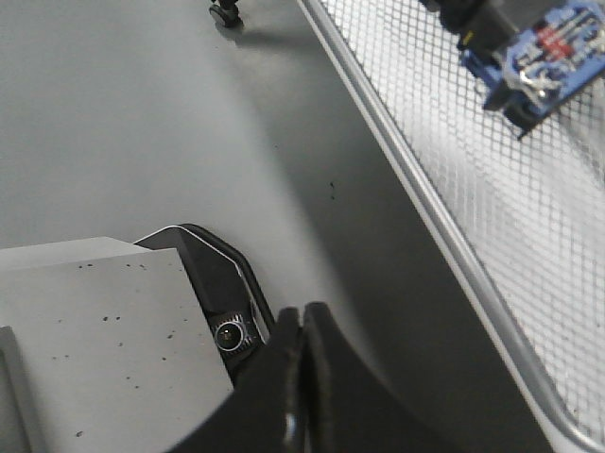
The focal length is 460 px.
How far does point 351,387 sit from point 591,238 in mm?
182

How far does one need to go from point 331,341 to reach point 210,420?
0.102 ft

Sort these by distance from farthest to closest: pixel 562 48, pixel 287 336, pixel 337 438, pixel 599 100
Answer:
pixel 599 100, pixel 562 48, pixel 287 336, pixel 337 438

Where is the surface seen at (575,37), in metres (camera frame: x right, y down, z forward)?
(0.084, -0.055, 0.143)

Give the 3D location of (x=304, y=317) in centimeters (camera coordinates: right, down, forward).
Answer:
(0.1, 2.3, 10.7)

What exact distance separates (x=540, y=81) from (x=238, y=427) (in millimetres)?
134

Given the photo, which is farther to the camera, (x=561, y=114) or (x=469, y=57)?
(x=561, y=114)

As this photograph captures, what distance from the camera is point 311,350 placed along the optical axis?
3.53 inches

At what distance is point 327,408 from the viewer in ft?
0.230

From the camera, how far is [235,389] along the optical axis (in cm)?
7.7

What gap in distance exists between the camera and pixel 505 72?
0.148 m

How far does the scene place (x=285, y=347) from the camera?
3.55 inches

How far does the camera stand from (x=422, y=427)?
64 mm

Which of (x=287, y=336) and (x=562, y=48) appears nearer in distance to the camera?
(x=287, y=336)

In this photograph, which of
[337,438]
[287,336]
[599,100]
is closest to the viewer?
[337,438]

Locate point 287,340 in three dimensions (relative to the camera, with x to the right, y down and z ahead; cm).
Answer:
(-0.2, 2.5, 9.3)

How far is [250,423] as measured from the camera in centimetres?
6.6

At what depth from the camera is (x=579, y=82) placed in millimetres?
140

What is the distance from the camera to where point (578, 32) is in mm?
143

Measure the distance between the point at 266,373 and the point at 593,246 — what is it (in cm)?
18.7
